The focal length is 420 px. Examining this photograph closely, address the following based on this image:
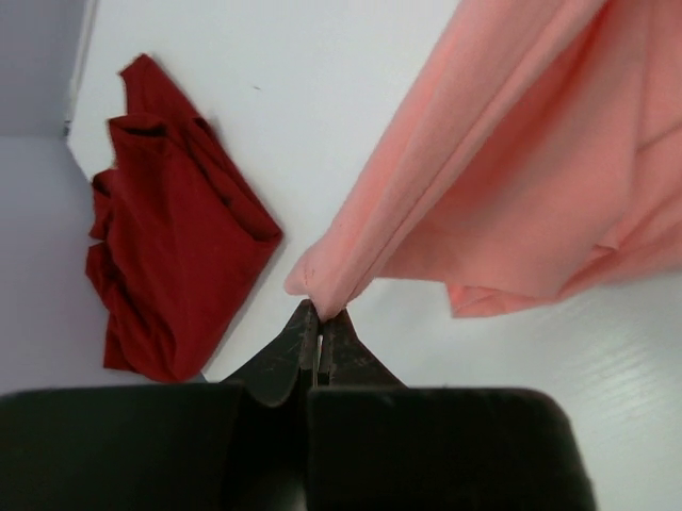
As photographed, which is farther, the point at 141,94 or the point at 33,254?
the point at 33,254

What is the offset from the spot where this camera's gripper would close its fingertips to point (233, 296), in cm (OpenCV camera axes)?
(-8.6, 1.3, 20.0)

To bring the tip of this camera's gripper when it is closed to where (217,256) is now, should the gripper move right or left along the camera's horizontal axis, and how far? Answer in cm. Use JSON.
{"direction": "left", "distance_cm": 9.4}

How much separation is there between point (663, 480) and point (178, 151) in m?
0.39

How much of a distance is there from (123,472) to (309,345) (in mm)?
70

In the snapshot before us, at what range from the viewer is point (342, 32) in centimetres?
26.4

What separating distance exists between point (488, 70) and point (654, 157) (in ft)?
0.34

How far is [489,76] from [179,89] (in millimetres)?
334

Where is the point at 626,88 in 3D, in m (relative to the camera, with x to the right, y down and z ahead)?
(0.115, -0.071, 0.169)

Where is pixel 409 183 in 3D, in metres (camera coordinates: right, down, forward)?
(0.019, -0.023, 0.123)

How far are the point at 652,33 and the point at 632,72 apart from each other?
0.047 ft

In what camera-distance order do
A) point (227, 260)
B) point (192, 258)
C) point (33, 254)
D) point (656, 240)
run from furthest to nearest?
point (33, 254), point (192, 258), point (227, 260), point (656, 240)

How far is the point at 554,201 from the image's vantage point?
0.19 meters

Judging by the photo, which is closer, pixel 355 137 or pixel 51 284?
pixel 355 137

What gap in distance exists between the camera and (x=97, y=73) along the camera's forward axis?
0.46 meters

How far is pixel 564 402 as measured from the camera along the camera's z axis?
0.740 ft

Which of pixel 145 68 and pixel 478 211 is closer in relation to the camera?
pixel 478 211

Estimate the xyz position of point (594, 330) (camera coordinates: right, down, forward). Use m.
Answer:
(0.127, 0.035, 0.210)

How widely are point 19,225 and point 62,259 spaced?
2.40 inches

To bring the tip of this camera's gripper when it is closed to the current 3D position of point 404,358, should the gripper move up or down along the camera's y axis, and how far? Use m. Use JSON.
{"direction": "down", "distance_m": 0.050}

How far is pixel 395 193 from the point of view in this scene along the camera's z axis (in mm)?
122

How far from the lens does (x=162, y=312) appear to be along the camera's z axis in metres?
0.43

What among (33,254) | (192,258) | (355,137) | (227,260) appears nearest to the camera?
(355,137)

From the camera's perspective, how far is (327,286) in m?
0.13

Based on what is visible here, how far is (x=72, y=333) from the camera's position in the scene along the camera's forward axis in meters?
0.44

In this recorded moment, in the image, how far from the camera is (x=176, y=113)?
0.36m

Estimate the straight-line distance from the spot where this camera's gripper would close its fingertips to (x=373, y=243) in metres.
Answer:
0.04
